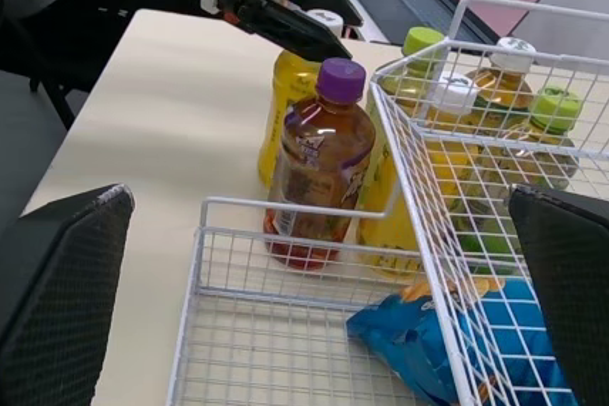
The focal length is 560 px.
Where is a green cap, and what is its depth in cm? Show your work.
Location: (555, 110)
Edges: (535, 99), (576, 120)
Span in the image = √((576 − 535)² + (120 − 99)²) = 46 px
Actual span ≈ 2.7 cm
Distance from the camera = focal length × actual span / span in the image = 560 × 2.7 / 46 = 32.9 cm
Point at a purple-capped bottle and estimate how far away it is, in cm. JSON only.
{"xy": [327, 136], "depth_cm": 34.5}
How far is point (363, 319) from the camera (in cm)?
33.5
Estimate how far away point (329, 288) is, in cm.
38.9
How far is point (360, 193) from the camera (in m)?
0.411
